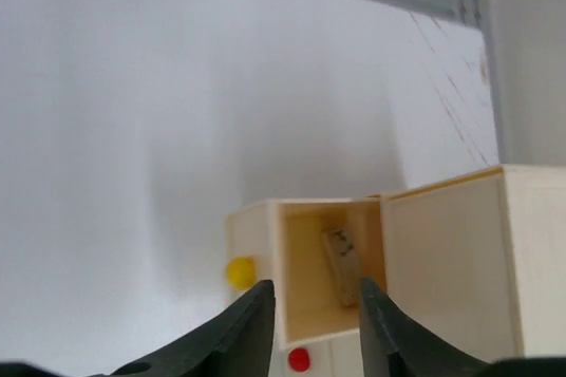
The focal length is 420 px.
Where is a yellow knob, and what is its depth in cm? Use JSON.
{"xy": [241, 272], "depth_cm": 22.6}
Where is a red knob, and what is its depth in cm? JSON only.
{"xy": [298, 358], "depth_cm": 32.8}
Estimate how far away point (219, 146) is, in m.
0.352
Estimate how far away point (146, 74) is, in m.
0.326
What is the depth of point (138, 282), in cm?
31.2
